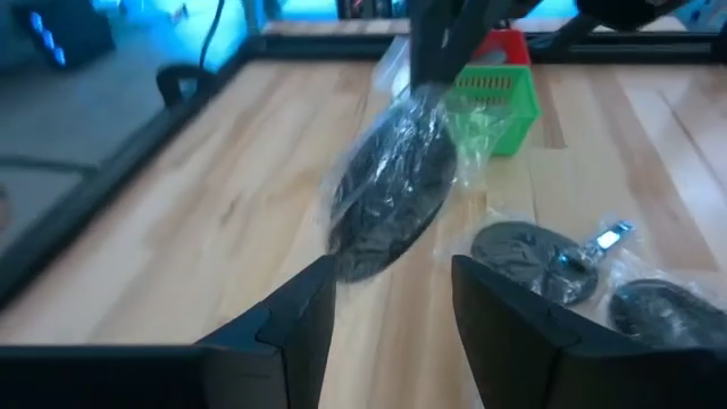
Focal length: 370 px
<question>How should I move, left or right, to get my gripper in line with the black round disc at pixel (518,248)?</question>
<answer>right</answer>
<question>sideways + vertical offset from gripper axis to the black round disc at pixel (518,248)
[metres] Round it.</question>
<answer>0.12 m right, then 0.08 m down</answer>
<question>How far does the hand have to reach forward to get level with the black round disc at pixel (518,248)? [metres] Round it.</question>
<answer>approx. 0.18 m</answer>
